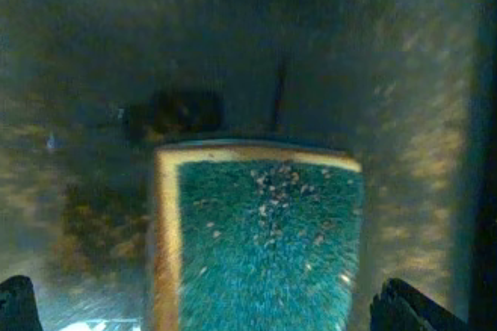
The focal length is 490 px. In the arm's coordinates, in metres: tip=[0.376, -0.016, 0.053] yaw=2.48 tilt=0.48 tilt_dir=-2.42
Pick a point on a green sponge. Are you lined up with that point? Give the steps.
Green sponge: at (257, 200)
Going straight down, the gripper lands at: (193, 270)
Error right in the image ≈ 0.015 m
Error up in the image ≈ 0.017 m
Image right, in the arm's axes = (cos(yaw), sin(yaw)) = (cos(2.48), sin(2.48)) = (-0.789, 0.614)
Image up, in the arm's axes = (-sin(yaw), cos(yaw)) = (-0.614, -0.789)
Move = error right × image right + error up × image up = 0.015 × (-0.789, 0.614) + 0.017 × (-0.614, -0.789) = (-0.022, -0.004) m
Target = tip + move = (0.376, -0.016) + (-0.022, -0.004) = (0.354, -0.020) m
Distance to move = √((-0.022)² + (-0.004)²) = 0.022 m
Lined up (within 0.02 m)? 0.022 ≥ 0.02, so no
